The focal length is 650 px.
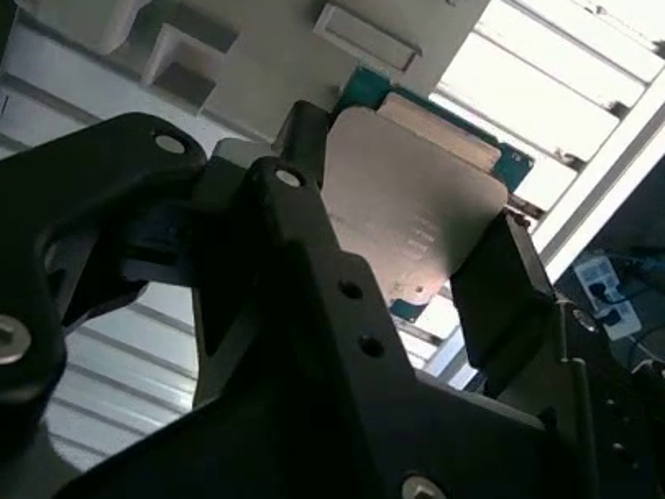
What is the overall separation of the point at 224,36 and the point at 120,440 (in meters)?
0.34

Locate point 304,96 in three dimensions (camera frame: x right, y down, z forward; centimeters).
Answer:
(-1.6, -8.7, 36.5)

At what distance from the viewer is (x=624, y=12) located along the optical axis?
33.7 centimetres

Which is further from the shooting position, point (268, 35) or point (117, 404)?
point (117, 404)

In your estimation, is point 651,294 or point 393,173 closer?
point 393,173

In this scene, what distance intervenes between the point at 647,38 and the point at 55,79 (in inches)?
13.23

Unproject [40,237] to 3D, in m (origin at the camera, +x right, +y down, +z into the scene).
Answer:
(-0.034, -0.001, 0.076)

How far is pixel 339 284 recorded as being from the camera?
8.5cm

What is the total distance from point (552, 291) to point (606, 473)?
0.175 feet

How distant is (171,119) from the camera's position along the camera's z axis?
15.18 inches

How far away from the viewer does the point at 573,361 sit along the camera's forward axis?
10.0 cm

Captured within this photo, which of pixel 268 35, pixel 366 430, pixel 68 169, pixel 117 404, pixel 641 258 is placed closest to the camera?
pixel 366 430

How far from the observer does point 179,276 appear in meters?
0.11

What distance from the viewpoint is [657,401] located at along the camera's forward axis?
0.345 ft

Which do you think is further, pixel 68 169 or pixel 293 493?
pixel 68 169

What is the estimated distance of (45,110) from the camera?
1.269 feet

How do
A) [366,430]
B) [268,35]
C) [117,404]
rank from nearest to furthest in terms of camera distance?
[366,430]
[268,35]
[117,404]

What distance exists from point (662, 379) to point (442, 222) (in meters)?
0.06

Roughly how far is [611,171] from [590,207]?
0.087 feet

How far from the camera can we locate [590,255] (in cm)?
132.5

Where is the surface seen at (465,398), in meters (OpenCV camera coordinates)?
(0.018, 0.020, 0.089)

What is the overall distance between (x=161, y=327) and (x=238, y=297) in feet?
1.28

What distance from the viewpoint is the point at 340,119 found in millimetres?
132
